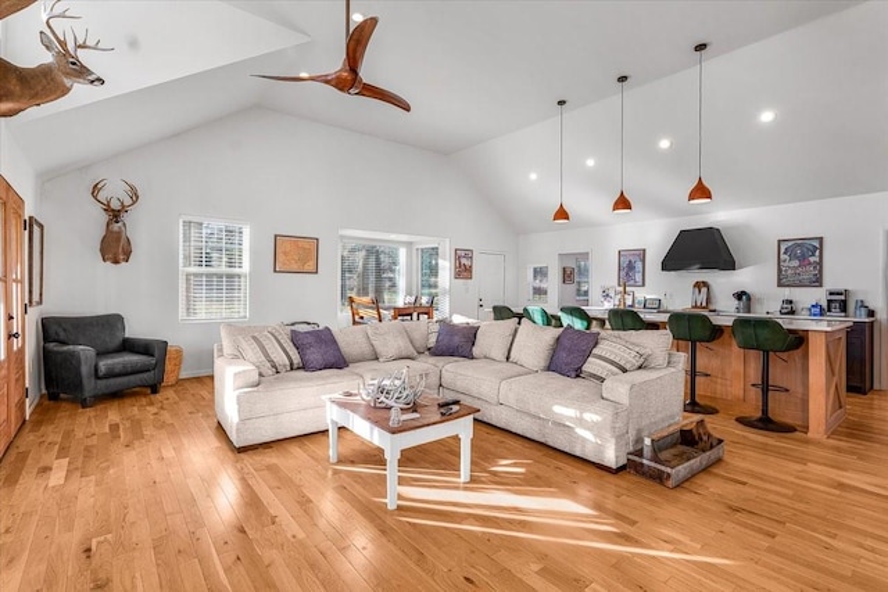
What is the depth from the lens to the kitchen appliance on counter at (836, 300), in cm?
575.2
